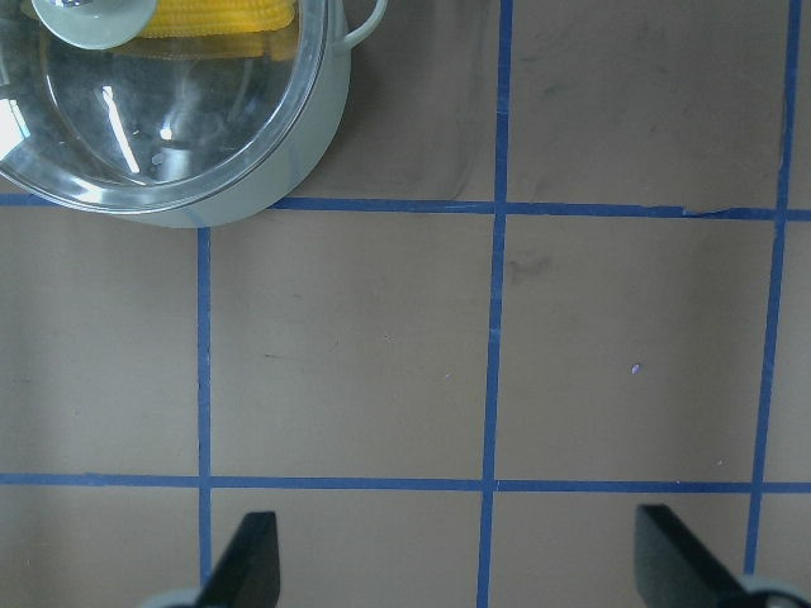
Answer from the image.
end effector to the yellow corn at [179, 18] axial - 25 cm.
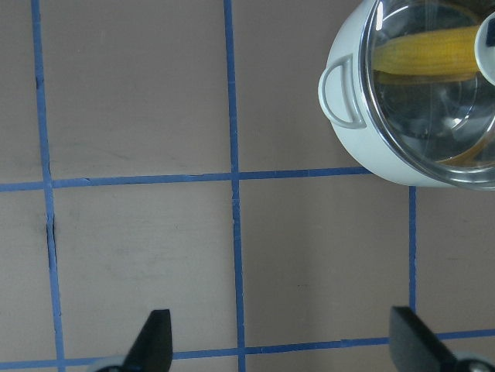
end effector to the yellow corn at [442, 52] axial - 24 cm.
